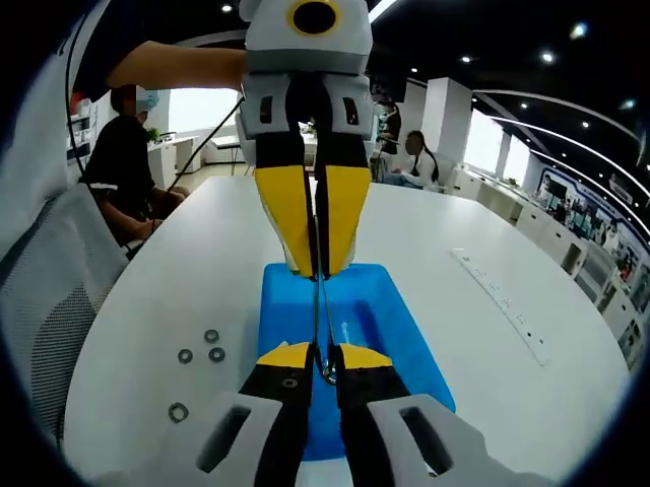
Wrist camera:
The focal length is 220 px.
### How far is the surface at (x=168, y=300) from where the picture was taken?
~19.4 cm

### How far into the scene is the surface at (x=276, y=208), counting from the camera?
~8.4 cm

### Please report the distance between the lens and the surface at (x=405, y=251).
~35.8 cm

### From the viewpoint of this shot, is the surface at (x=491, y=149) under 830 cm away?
yes

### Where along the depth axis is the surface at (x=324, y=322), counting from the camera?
~21.0 cm

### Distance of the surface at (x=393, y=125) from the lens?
~208.6 cm

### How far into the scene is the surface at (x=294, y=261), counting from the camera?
~8.3 cm

